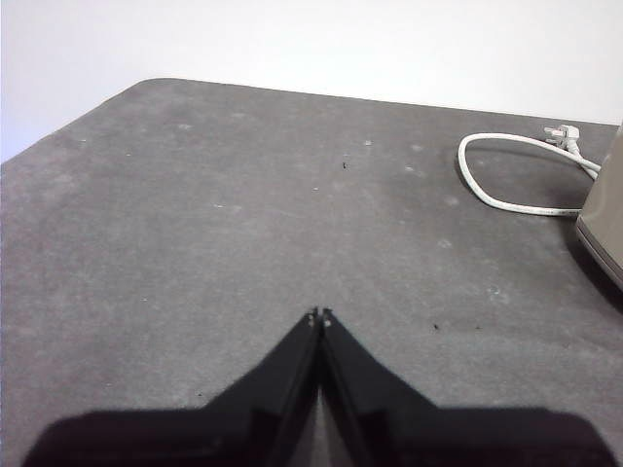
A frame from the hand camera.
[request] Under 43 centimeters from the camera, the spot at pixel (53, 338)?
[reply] yes
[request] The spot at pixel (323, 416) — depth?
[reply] 24.1 centimeters
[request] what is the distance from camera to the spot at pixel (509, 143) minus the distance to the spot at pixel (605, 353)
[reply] 33.2 centimeters
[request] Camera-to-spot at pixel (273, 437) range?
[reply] 6.7 centimeters
